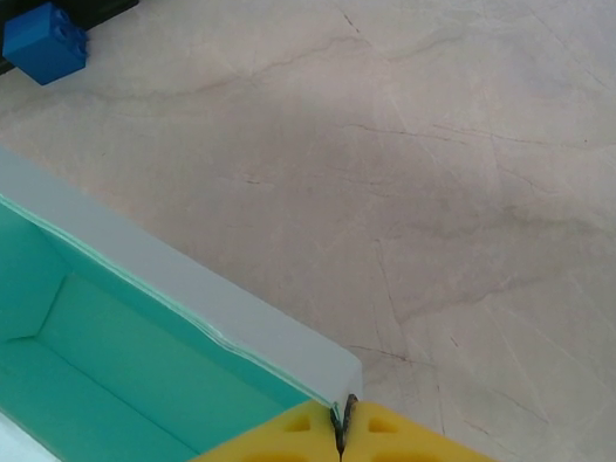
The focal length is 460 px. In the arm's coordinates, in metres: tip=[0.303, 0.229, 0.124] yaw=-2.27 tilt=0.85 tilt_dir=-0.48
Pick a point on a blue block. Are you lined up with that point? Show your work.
Blue block: pixel (43, 43)
Spot straight below the gripper: (406, 428)
Offset right in the image ≈ -0.220 m
Offset up in the image ≈ 0.243 m
Image right, in the arm's axes = (cos(yaw), sin(yaw)) = (cos(-2.27), sin(-2.27)) = (-0.644, -0.765)
Image up, in the arm's axes = (-sin(yaw), cos(yaw)) = (0.765, -0.644)
Move = offset right × image right + offset up × image up = -0.220 × (-0.644, -0.765) + 0.243 × (0.765, -0.644) = (0.328, 0.012) m
Target = tip + move = (0.303, 0.229) + (0.328, 0.012) = (0.631, 0.241) m
Distance to move = √(0.328² + 0.012²) = 0.328 m
Lined up (within 0.02 m)? 0.328 ≥ 0.02, so no
